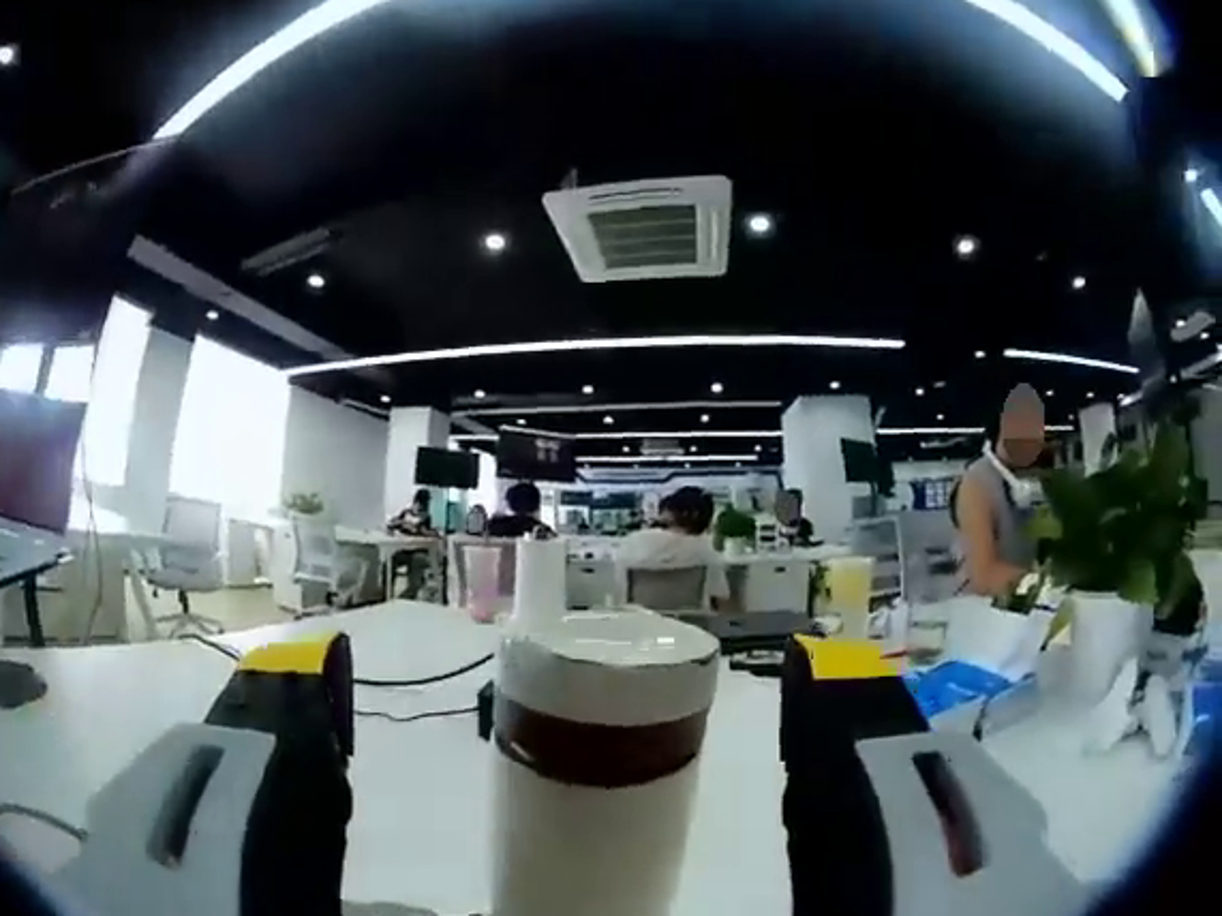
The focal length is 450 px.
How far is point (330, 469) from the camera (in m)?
5.039
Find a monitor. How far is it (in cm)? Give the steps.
Location: (448, 469)
Endpoints: (415, 465), (477, 471)
Span in the image = sqrt((477 - 415)^2 + (471 - 465)^2) = 62 px
True span: about 55.5 cm
Distance = focal length * true span / span in the image = 450 * 55.5 / 62 = 402.8 cm
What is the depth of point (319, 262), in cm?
311.0
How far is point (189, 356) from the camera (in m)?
3.415
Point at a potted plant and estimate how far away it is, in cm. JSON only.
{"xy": [735, 527], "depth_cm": 295.1}
